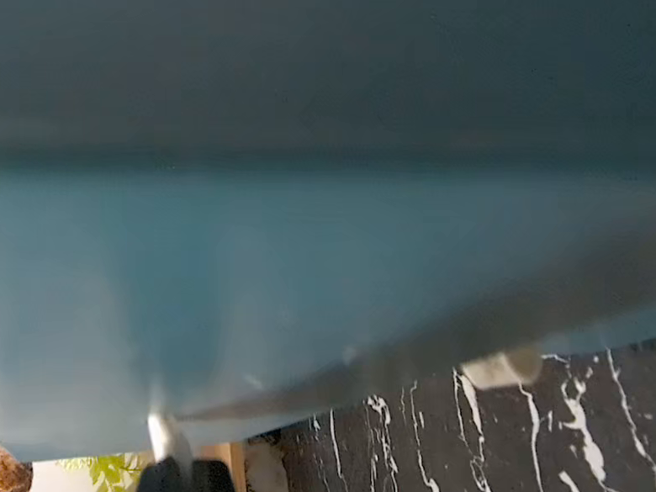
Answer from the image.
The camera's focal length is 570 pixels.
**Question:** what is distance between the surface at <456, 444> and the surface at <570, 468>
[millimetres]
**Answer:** Approximately 81 millimetres.

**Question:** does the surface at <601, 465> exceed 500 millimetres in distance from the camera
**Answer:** No.

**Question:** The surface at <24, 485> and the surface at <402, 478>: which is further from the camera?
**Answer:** The surface at <24, 485>.

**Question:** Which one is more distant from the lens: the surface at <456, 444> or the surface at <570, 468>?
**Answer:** The surface at <456, 444>.

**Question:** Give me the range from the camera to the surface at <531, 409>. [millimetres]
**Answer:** Approximately 304 millimetres.

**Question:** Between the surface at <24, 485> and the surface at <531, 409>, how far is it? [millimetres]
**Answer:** Approximately 532 millimetres.

